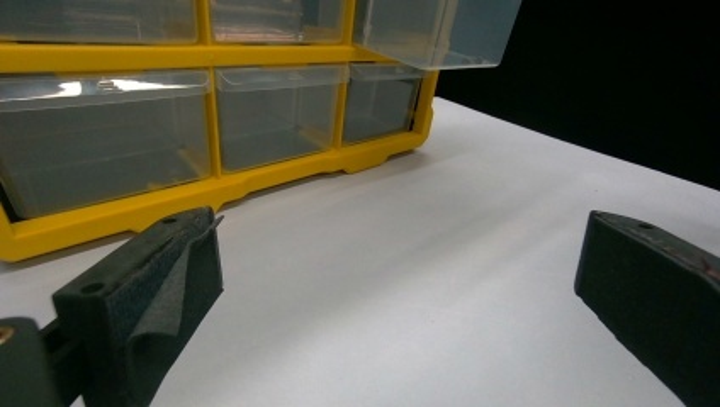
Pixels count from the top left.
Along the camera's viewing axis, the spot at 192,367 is 17.3 centimetres out.
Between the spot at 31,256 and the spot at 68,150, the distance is 7.0 centimetres.
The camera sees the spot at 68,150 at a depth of 21.1 centimetres.
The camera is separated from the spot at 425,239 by 29.3 centimetres.
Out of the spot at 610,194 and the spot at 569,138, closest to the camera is the spot at 610,194.
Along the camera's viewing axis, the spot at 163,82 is 21.9 centimetres out.
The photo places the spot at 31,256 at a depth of 21.9 centimetres.
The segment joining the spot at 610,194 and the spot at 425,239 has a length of 26.6 centimetres.
